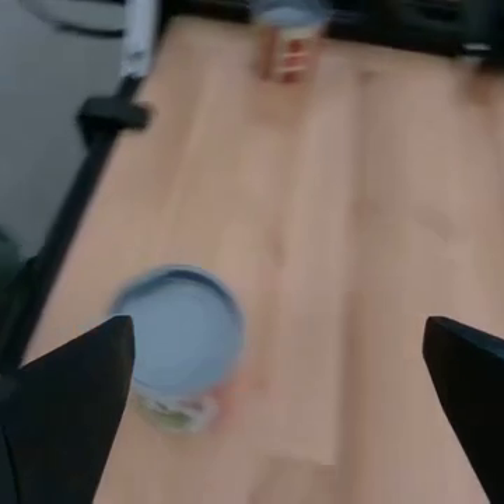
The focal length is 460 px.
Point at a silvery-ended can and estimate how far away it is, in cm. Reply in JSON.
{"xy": [282, 69], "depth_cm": 41.9}
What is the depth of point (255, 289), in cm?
30.5
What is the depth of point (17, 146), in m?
0.359
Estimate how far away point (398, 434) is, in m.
0.263
